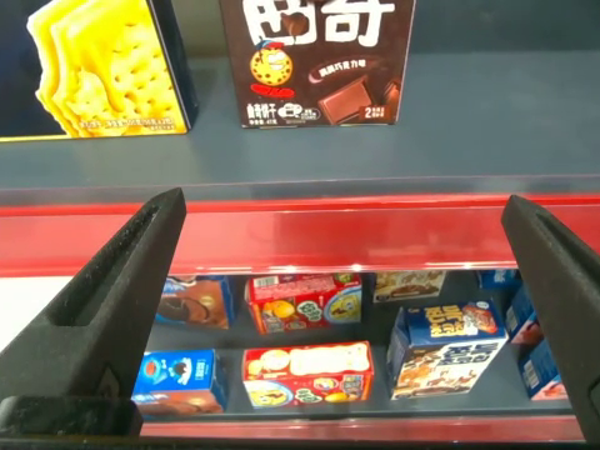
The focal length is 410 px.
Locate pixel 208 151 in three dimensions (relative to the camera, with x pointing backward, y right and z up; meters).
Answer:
(-0.227, -0.051, 0.040)

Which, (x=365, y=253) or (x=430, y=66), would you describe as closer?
(x=365, y=253)

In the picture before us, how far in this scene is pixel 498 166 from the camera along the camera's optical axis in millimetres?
211

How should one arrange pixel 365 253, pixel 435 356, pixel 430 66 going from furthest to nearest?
1. pixel 435 356
2. pixel 430 66
3. pixel 365 253

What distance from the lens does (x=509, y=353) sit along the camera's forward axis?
57.6 cm

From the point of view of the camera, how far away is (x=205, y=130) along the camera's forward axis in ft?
0.79

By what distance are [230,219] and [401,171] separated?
9.1 cm

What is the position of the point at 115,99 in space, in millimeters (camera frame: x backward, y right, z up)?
(-223, -99, 68)

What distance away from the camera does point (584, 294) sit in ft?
0.28

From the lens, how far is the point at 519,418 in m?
0.53

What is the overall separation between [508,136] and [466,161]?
0.04m

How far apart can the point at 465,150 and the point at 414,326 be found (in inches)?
11.30

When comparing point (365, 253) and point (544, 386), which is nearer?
point (365, 253)

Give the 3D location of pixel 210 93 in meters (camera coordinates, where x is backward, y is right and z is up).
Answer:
(-0.262, -0.057, 0.084)

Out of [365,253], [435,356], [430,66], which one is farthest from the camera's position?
[435,356]

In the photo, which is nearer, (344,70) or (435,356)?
(344,70)

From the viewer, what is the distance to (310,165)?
0.707 feet

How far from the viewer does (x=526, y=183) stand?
0.21m

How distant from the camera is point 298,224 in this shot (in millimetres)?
207

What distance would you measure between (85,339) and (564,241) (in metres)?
0.11

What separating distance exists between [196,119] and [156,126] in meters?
0.02

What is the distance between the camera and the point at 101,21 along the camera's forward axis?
0.19 m

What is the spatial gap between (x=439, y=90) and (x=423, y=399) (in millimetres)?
435
